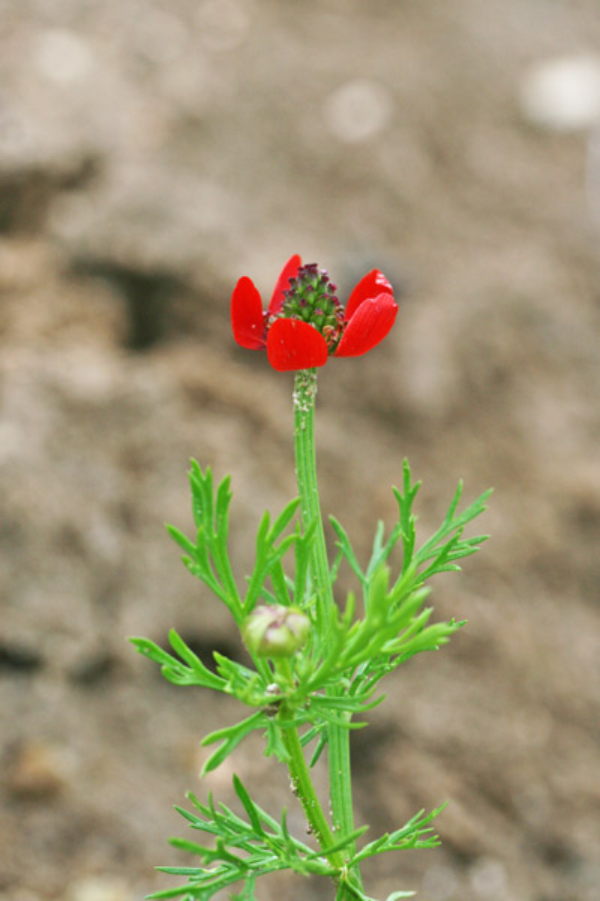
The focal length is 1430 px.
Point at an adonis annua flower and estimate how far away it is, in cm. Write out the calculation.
Position in the image: (312, 317)
Opposite edges: (231, 322), (396, 311)
Span in the image = sqrt((396 - 231)^2 + (322 - 311)^2) = 165 px
Real span: about 2.1 cm
Depth = focal length * real span / span in the image = 1430 * 2.1 / 165 = 18.2 cm
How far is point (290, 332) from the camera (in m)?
0.172
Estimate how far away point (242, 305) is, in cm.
18.1
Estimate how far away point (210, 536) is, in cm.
17.4
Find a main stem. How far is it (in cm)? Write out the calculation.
Position in the image: (321, 595)
Opposite edges: (299, 374), (348, 897)
Span in the image = sqrt((348 - 299)^2 + (897 - 374)^2) = 525 px
Real span: about 6.6 cm
Depth = focal length * real span / span in the image = 1430 * 6.6 / 525 = 18.0 cm
